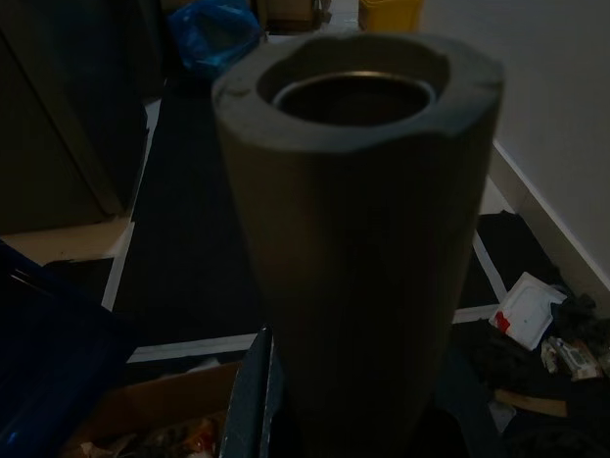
> Has point (230, 61) got more than 40 inches of space between it and the camera?
Yes
> Which has more distance from the camera: point (391, 202) or point (542, 222)?
Point (542, 222)
> Is point (404, 257) farther from the camera than point (29, 83), or is it the other way around?
Point (29, 83)
> How much distance separates the camera from point (542, 383), in inches?
31.1 inches
> Point (391, 202) is how far from point (404, 257), in inches?
0.3 inches
